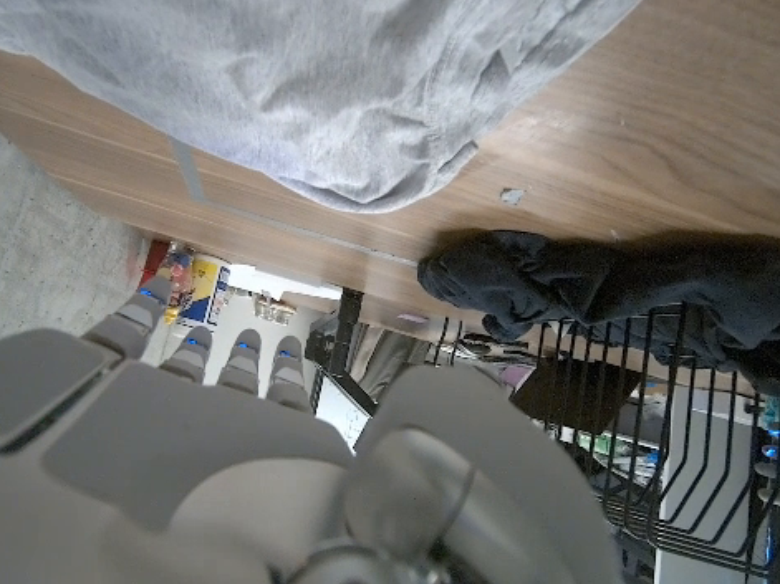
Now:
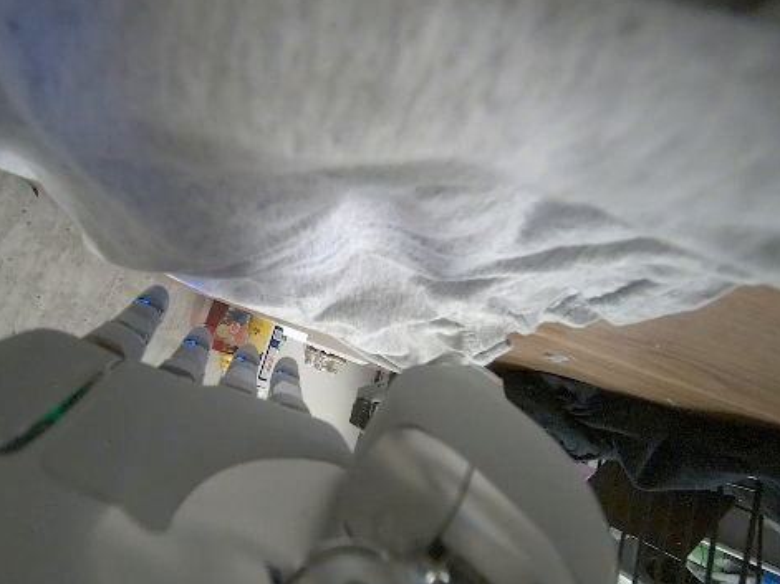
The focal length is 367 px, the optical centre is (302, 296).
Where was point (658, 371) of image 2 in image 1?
[612, 178]
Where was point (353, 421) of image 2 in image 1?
[309, 356]
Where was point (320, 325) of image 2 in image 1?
[268, 121]
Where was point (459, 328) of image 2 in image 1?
[424, 129]
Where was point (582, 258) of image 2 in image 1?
out of view
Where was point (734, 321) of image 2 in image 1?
[715, 25]
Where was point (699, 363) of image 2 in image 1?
[657, 140]
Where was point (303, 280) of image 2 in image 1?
[243, 17]
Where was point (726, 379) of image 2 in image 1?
[677, 165]
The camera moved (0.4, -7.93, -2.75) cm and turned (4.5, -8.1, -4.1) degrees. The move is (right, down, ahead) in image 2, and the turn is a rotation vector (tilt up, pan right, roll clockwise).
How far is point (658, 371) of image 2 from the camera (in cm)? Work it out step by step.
Same point in image 1: (612, 178)
Lens distortion: small, but non-square pixels can throw off triangulation
Depth ≈ 22.9 cm
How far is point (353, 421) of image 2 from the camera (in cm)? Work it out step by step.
Same point in image 1: (309, 356)
Lens distortion: small, but non-square pixels can throw off triangulation
Depth ≈ 98.0 cm
